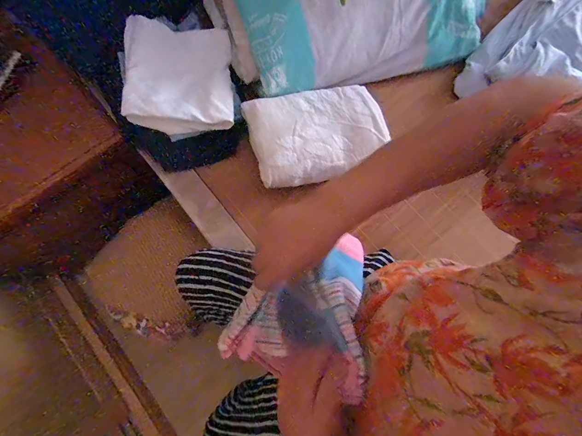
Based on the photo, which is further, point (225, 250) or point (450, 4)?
point (450, 4)

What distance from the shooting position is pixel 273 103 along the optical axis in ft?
1.838

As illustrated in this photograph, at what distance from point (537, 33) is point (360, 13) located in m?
0.370

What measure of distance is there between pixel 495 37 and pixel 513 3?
0.651 feet

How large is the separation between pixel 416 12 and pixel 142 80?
0.590 metres

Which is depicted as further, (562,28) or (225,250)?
(562,28)

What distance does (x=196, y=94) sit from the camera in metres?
0.561

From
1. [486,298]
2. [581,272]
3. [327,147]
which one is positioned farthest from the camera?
[327,147]

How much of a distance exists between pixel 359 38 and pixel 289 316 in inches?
23.14

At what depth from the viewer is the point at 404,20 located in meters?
0.596

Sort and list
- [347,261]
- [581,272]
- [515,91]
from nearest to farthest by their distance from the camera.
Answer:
[581,272] < [347,261] < [515,91]

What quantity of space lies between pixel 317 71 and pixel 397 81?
0.210 metres

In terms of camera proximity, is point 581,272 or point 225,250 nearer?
point 581,272

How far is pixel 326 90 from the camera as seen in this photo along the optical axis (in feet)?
1.926

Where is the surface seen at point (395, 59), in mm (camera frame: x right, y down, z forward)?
(242, -367, 635)

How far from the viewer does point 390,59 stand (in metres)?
0.632

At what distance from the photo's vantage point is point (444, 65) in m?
0.649

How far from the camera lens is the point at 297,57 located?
21.81 inches

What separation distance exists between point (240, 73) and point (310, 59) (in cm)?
15.4

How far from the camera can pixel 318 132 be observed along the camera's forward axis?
53.8 cm

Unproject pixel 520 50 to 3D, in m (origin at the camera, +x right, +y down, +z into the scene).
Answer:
(0.475, -0.346, 0.568)

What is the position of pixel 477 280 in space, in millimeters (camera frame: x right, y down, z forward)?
(159, 53, 234)

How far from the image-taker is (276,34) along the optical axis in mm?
529
